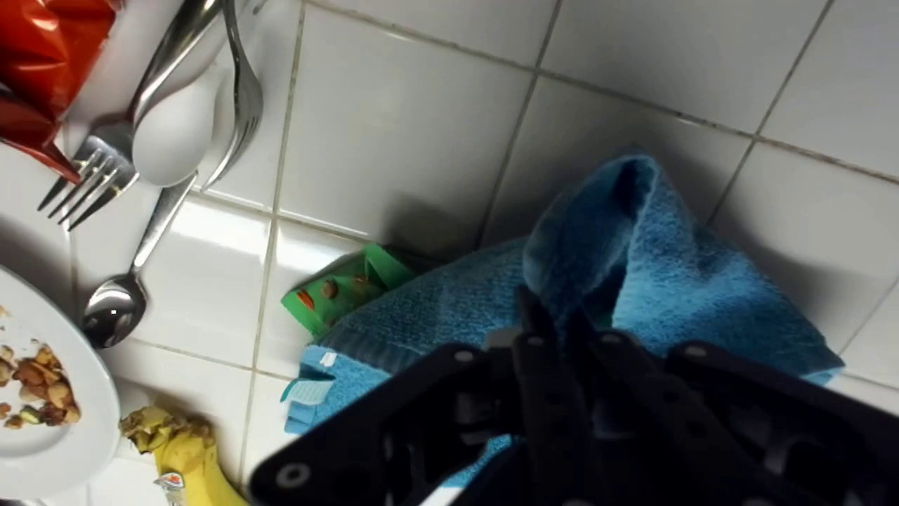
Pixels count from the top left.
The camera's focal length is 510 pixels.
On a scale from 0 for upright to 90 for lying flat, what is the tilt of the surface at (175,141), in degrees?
83
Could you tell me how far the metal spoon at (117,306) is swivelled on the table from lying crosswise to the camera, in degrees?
50
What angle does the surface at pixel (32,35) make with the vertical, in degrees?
77
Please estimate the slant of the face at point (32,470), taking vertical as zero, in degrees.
79
